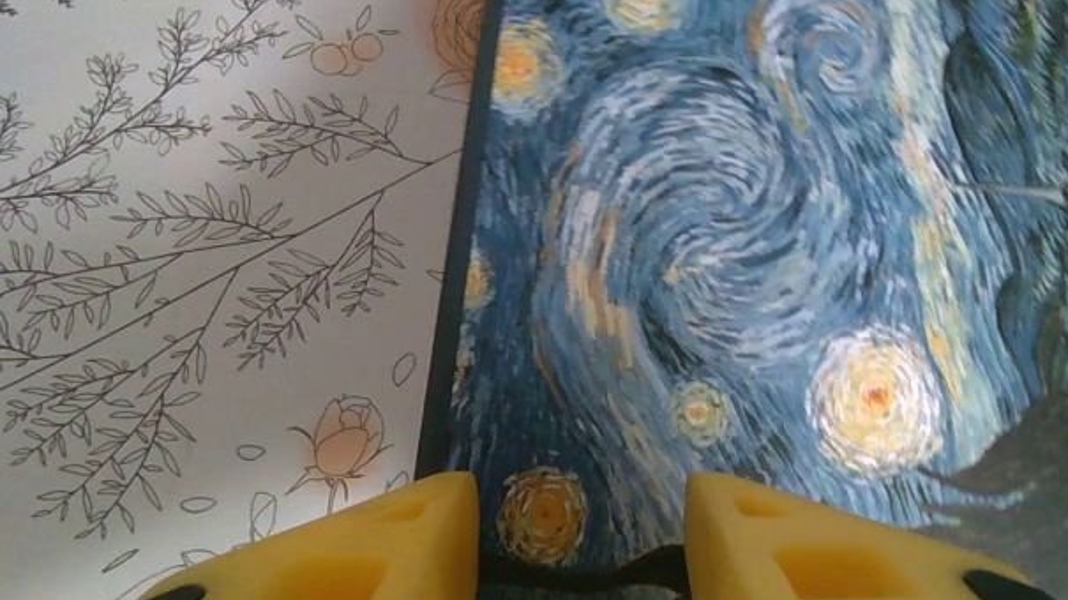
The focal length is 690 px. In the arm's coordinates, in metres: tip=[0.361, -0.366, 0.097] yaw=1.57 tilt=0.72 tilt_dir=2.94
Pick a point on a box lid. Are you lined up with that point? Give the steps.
Box lid: pixel (742, 217)
Spot straight below the gripper: (580, 502)
Offset right in the picture ≈ 0.027 m
Offset up in the picture ≈ 0.042 m
Picture right, in the arm's axes = (cos(yaw), sin(yaw)) = (cos(1.57), sin(1.57)) = (0.001, 1.000)
Picture up, in the arm's axes = (-sin(yaw), cos(yaw)) = (-1.000, 0.001)
Move = offset right × picture right + offset up × picture up = 0.027 × (0.001, 1.000) + 0.042 × (-1.000, 0.001) = (-0.042, 0.027) m
New position = tip + move = (0.361, -0.366) + (-0.042, 0.027) = (0.319, -0.339) m
Length of the move = √((-0.042)² + 0.027²) = 0.050 m
Lined up (within 0.02 m)? 0.050 ≥ 0.02, so no
